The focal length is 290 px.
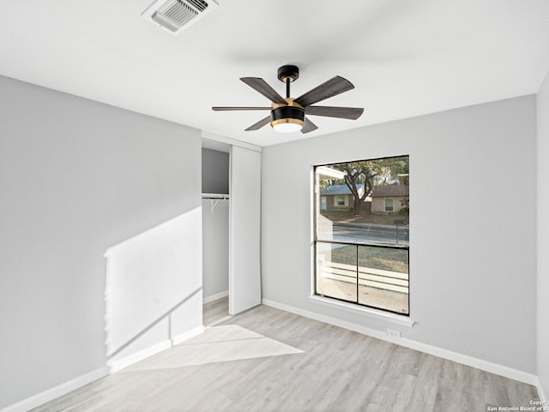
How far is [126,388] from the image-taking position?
7.92 feet

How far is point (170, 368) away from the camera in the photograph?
273 cm

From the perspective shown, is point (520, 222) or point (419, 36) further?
point (520, 222)

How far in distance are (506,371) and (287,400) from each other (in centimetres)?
200

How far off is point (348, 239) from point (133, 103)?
2.90 m

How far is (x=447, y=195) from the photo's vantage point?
2.99 metres

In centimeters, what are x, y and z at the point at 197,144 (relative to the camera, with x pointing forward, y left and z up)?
(348, 94, 75)

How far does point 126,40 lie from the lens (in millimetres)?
1677

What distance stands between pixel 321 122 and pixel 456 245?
1884 mm

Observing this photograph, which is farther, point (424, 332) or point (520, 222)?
point (424, 332)

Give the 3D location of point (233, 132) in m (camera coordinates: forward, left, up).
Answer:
(3.70, 0.54, 0.94)

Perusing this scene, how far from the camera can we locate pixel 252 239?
173 inches

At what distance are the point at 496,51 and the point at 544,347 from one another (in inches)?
86.8

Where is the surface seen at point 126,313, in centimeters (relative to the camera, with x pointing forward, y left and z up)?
(275, 143, -104)

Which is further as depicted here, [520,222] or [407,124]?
[407,124]

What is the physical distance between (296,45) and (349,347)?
298cm

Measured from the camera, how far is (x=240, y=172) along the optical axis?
4.19 meters

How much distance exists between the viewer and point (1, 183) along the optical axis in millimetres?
1993

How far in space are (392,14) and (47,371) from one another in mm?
3403

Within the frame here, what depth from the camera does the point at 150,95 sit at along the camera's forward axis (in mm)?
2459

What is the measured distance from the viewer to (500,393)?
247cm

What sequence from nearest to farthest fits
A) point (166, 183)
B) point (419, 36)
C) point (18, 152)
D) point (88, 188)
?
1. point (419, 36)
2. point (18, 152)
3. point (88, 188)
4. point (166, 183)

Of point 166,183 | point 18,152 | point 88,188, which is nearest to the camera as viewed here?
point 18,152
